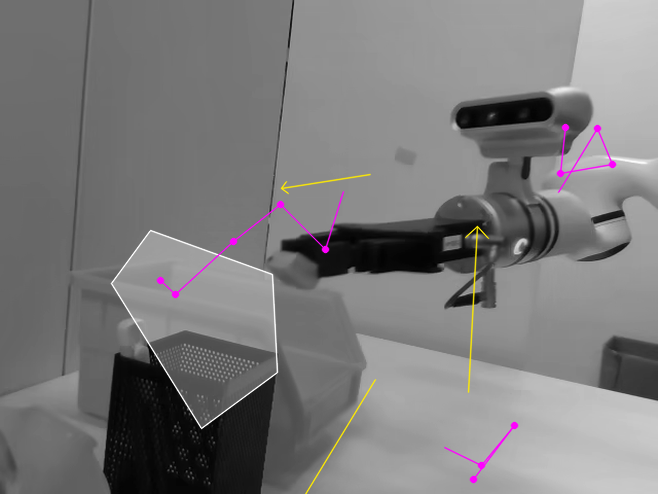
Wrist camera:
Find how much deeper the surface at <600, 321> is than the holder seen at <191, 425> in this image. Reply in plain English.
The surface at <600, 321> is more remote from the camera than the holder seen at <191, 425> by 219.9 cm.
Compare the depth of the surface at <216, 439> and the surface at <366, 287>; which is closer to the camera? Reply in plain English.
From the camera's viewpoint, the closer of the surface at <216, 439> and the surface at <366, 287> is the surface at <216, 439>.
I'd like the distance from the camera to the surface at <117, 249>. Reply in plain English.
The surface at <117, 249> lies at roughly 65.3 cm from the camera.
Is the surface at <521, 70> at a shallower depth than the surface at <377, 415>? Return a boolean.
false
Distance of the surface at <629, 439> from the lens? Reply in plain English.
The image puts the surface at <629, 439> at a depth of 62.5 cm.
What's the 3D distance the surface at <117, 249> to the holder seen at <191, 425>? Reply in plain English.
The direct distance between the surface at <117, 249> and the holder seen at <191, 425> works out to 35.7 cm.
